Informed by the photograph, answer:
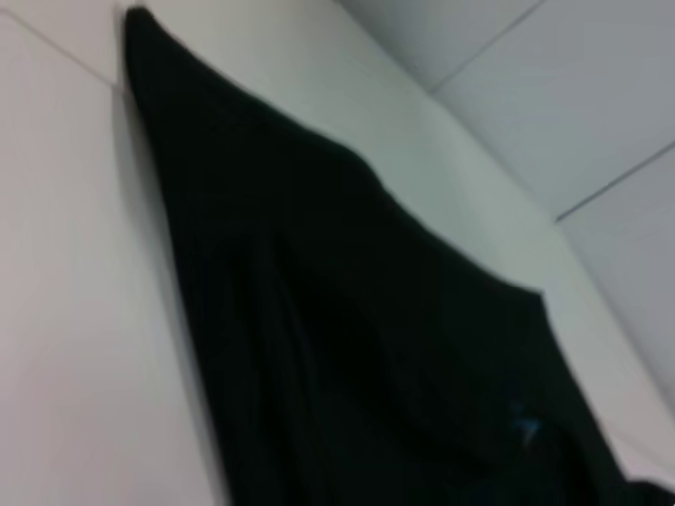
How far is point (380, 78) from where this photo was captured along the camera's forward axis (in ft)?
2.588

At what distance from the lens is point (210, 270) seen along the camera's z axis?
285mm

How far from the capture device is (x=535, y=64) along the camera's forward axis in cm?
100.0

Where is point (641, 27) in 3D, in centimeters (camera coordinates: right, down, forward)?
(46.6, -34.4, 97.0)

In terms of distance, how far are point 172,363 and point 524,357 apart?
1.268 feet

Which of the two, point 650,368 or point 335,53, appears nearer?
point 335,53

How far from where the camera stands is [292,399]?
0.888 feet

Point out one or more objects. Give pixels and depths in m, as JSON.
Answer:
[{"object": "shirt", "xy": [348, 349], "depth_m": 0.336}]

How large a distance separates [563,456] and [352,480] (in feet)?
0.870

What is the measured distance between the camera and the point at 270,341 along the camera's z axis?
28.3 cm

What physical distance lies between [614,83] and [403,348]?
2.714 feet

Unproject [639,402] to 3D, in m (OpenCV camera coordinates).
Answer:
(0.387, 0.182, 0.813)

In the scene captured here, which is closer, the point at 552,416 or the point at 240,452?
the point at 240,452

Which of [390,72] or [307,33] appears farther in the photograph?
[390,72]

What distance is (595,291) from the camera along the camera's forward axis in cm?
104.9

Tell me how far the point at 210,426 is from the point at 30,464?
69mm

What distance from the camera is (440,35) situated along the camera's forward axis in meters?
0.963

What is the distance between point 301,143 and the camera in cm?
44.6
